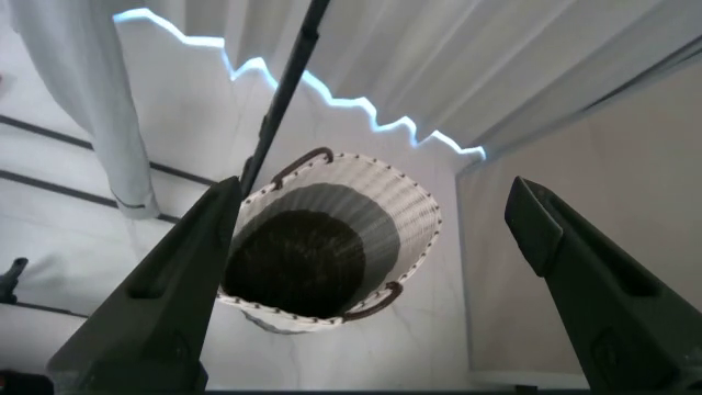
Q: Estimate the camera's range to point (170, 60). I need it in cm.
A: Roughly 119.5 cm
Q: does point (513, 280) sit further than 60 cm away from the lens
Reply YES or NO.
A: YES
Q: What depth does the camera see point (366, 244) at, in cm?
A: Roughly 104.3 cm
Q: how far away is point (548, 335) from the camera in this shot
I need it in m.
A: Roughly 1.015 m
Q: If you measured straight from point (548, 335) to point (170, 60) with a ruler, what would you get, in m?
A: Roughly 1.476 m
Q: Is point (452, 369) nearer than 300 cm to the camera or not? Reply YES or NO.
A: YES
